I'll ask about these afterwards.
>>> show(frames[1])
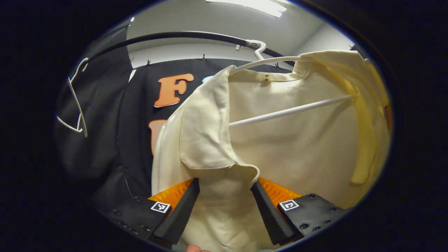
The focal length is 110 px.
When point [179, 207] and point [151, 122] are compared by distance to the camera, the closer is point [179, 207].
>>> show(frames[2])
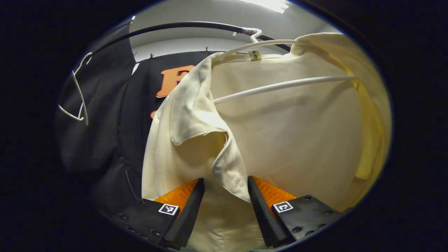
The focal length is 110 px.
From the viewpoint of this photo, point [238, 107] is 5.6 inches away.
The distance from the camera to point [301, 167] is 4.5 inches.
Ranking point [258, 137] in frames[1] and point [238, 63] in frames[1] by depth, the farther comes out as point [238, 63] in frames[1].
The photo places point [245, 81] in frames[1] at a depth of 6.4 inches.
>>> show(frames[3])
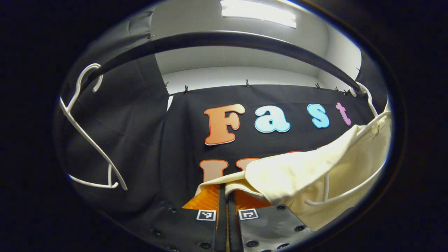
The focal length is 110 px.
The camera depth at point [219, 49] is 46.6 inches.
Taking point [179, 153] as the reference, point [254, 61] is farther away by 30.9 inches.
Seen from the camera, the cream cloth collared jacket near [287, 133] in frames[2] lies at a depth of 4.9 inches.
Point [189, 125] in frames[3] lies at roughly 28.6 inches from the camera.
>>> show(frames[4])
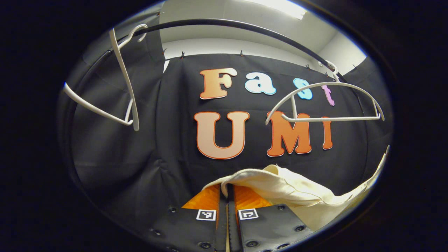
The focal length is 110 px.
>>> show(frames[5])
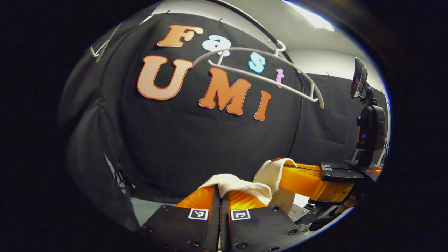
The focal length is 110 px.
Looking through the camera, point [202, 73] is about 24.0 inches away.
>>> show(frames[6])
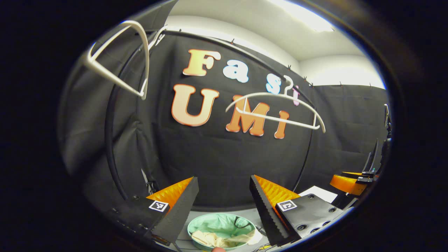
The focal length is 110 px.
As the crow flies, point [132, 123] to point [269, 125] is 41.1 inches.
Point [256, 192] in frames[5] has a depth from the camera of 3.4 inches.
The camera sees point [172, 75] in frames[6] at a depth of 25.9 inches.
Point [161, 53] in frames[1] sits 37.3 inches from the camera.
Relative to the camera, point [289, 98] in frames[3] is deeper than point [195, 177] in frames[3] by 5.2 inches.
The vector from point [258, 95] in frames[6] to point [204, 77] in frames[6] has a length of 17.4 inches.
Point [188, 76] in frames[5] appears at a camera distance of 22.8 inches.
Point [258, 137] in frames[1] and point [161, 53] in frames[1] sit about 62.5 inches from each other.
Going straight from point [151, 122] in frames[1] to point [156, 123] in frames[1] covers 1.9 inches.
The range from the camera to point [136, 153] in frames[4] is 17.0 inches.
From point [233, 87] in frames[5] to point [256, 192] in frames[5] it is 29.0 inches.
